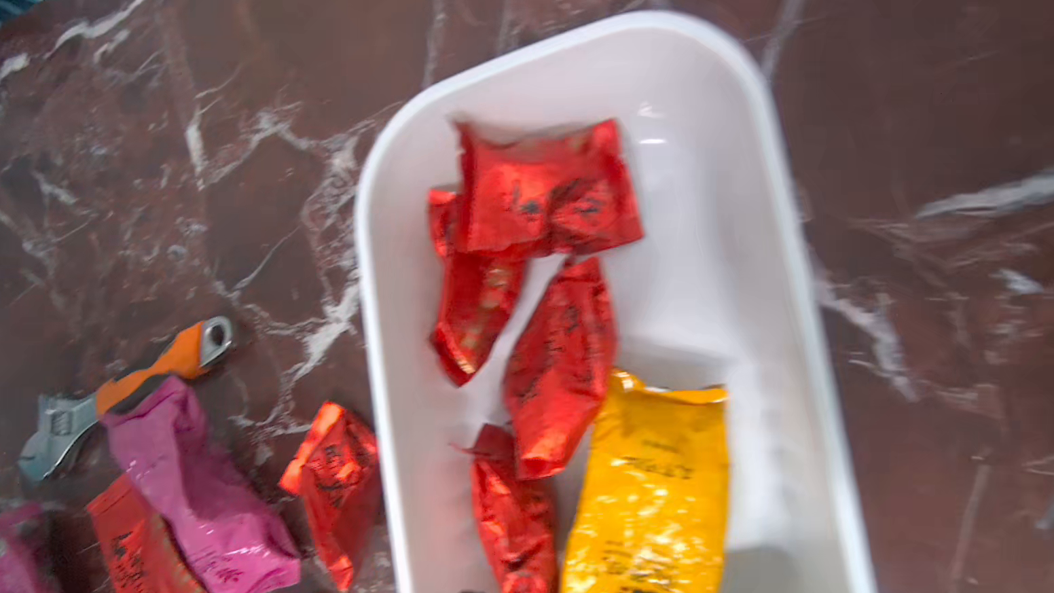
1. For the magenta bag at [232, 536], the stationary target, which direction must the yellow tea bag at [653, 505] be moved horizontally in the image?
Left
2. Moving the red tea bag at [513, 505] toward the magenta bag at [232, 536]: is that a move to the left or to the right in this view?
Left
